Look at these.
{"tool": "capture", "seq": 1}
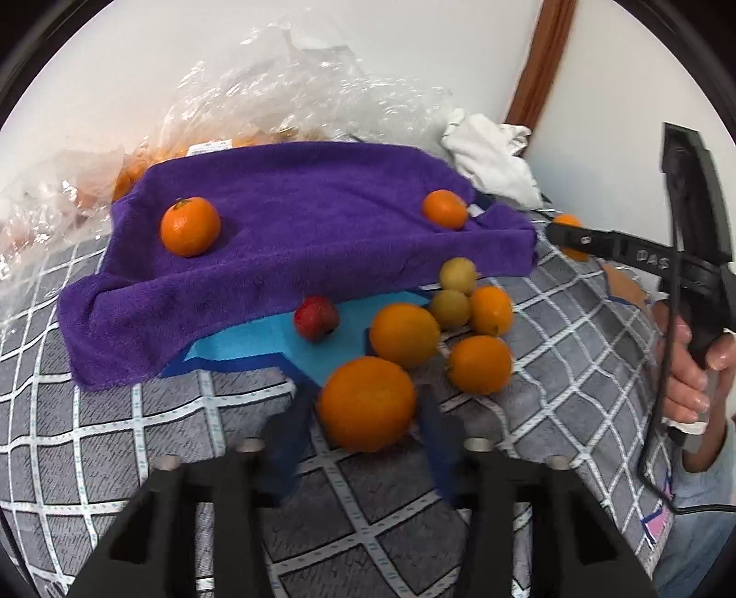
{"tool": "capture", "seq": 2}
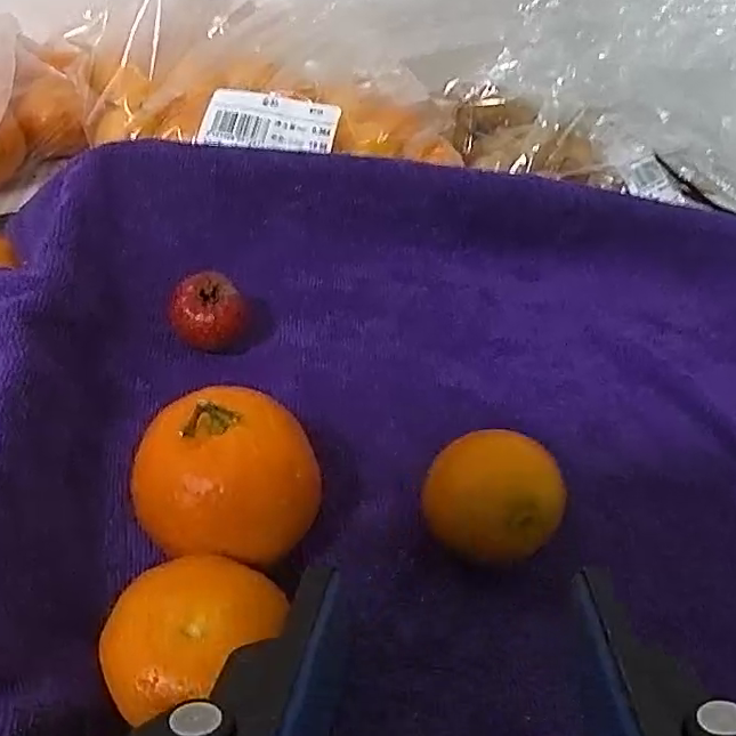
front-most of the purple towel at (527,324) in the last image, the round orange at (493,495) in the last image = round orange
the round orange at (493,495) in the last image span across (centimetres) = 3
